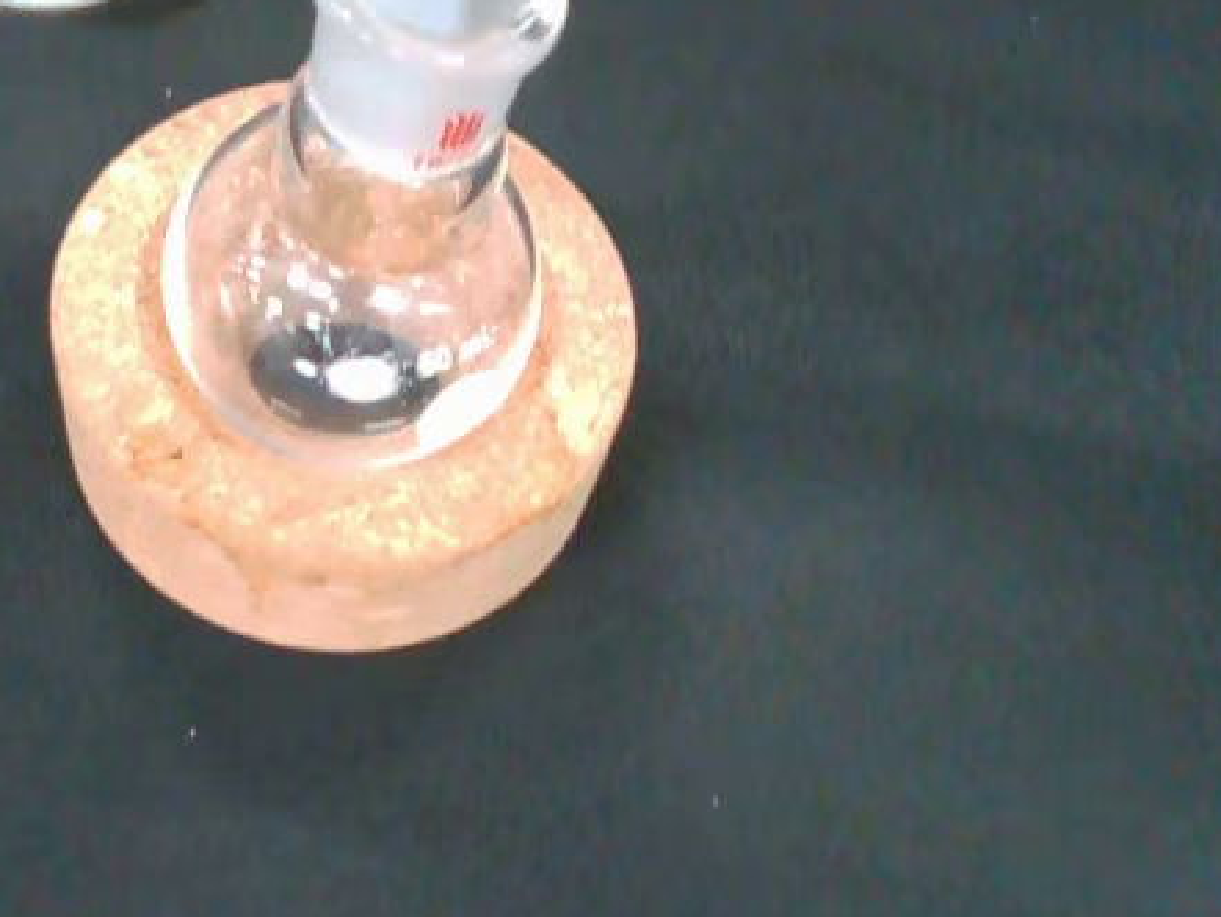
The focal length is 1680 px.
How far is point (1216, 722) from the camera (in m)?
0.249
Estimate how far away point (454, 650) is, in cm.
23.6
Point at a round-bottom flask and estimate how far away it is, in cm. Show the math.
Pixel: (349, 255)
Opposite edges: (209, 164), (514, 190)
Size in pixels = √((514 − 209)² + (190 − 164)²) = 306 px
Actual size ≈ 3.9 cm
Distance = focal length × actual size ÷ size in pixels = 1680 × 3.9 ÷ 306 = 21.4 cm
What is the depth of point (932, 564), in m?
0.254
